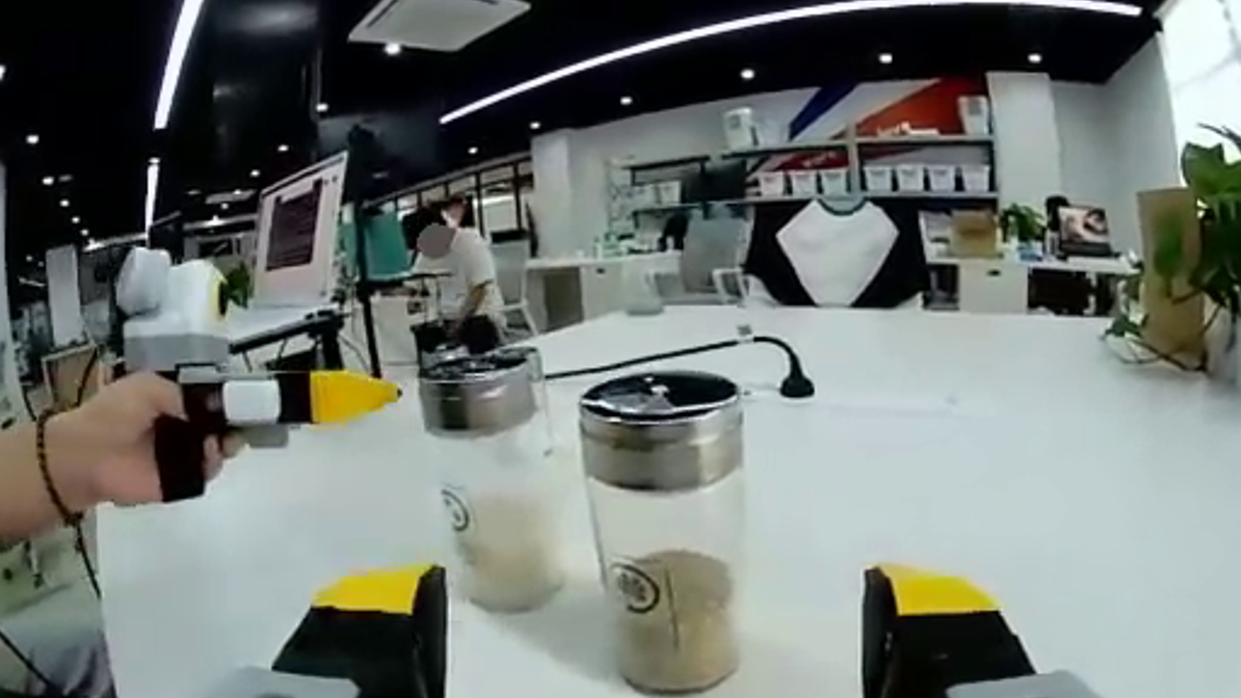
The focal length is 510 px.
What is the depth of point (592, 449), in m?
0.15
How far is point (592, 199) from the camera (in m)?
6.08
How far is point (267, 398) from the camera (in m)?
0.21
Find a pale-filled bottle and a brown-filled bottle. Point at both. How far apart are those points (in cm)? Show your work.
Pale-filled bottle: pixel (493, 485), depth: about 20.8 cm
Brown-filled bottle: pixel (665, 534), depth: about 15.1 cm
Gap in the image plane: about 7.3 cm
Depth gap = 20.8 - 15.1 = 5.7 cm
Total distance = sqrt(gap in the image plane^2 + depth gap^2) = sqrt(7.3^2 + 5.7^2) = 9.3 cm
